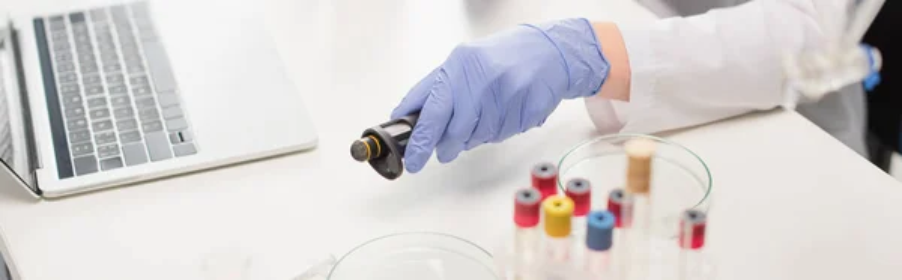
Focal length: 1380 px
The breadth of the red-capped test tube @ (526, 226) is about 0.015 m.
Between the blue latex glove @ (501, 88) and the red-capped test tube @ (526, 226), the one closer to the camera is the red-capped test tube.
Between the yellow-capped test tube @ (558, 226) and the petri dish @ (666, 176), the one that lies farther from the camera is the petri dish.
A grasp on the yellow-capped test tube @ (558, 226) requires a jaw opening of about 0.016 m.
